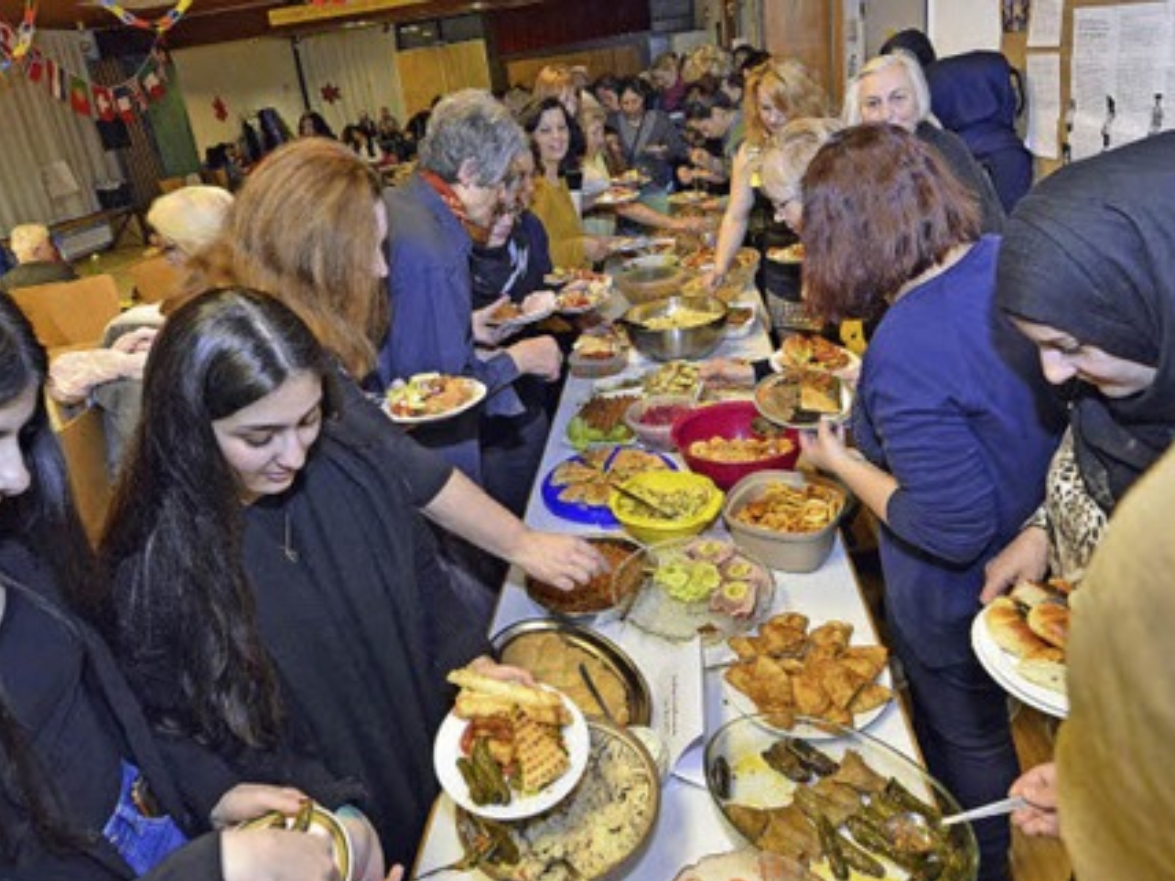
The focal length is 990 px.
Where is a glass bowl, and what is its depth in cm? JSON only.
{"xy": [794, 827], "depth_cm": 125.3}
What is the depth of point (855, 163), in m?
1.631
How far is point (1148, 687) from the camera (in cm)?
47.6
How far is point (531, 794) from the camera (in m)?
1.256
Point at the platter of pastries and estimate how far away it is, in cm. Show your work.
Pixel: (808, 676)
Edges: (726, 668), (893, 690)
Size in pixels = √((893 − 726)² + (690 − 668)²) = 168 px
Actual size ≈ 25.5 cm
Distance = focal length × actual size ÷ size in pixels = 990 × 25.5 ÷ 168 = 150.3 cm
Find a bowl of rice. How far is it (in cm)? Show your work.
Pixel: (577, 821)
Edges: (490, 876), (657, 772)
Size in pixels = √((657 − 490)² + (876 − 772)²) = 197 px
Actual size ≈ 25.7 cm
Distance = focal length × actual size ÷ size in pixels = 990 × 25.7 ÷ 197 = 129.2 cm
